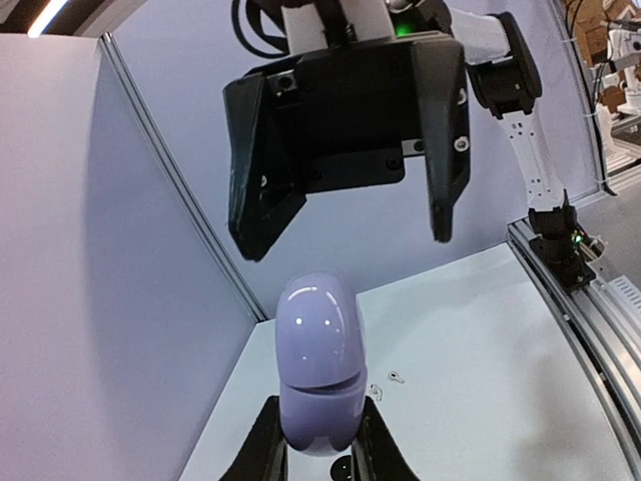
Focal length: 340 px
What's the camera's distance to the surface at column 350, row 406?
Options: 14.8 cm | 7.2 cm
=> 7.2 cm
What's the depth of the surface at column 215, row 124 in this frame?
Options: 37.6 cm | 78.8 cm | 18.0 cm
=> 78.8 cm
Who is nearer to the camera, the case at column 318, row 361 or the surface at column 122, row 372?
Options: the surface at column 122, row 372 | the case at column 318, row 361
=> the case at column 318, row 361
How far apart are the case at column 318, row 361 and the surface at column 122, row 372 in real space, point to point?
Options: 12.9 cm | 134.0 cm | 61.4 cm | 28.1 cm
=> 61.4 cm
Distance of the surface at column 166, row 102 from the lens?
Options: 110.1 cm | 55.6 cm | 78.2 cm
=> 78.2 cm
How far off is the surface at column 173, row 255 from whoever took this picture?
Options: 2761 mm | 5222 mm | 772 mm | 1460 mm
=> 772 mm
